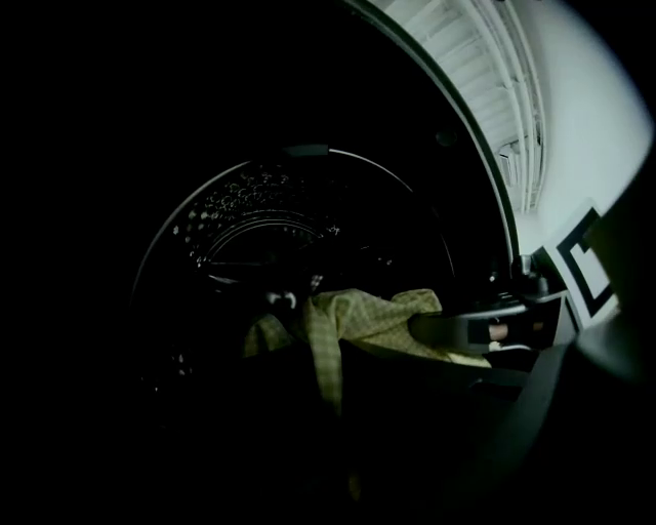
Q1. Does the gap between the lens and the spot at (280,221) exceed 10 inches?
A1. yep

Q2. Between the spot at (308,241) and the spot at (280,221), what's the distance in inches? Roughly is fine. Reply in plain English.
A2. The direct distance between the spot at (308,241) and the spot at (280,221) works out to 4 inches.

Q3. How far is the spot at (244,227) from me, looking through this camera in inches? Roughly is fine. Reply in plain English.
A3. The distance between the lens and the spot at (244,227) is 16 inches.

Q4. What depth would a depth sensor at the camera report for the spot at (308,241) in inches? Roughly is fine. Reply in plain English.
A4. The spot at (308,241) appears at a camera distance of 19 inches.

